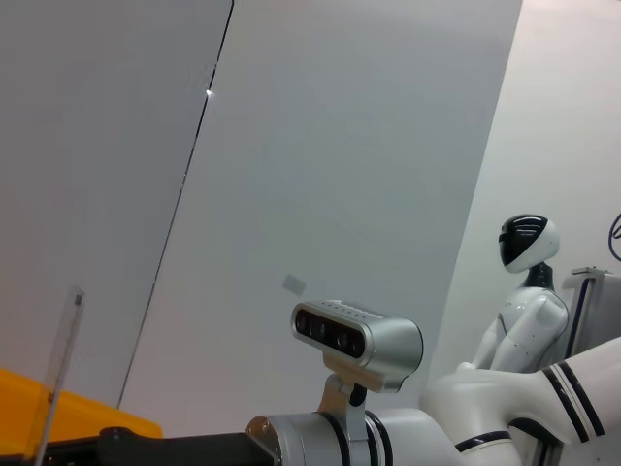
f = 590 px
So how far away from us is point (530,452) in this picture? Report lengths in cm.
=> ~200.0 centimeters
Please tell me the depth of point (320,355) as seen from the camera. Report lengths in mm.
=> ~799 millimeters
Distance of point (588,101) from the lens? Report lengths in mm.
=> ~2600 millimeters
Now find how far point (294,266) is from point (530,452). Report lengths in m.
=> ~1.573 meters
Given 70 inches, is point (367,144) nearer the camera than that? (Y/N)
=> Y
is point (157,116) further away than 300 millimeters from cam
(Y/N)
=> Y
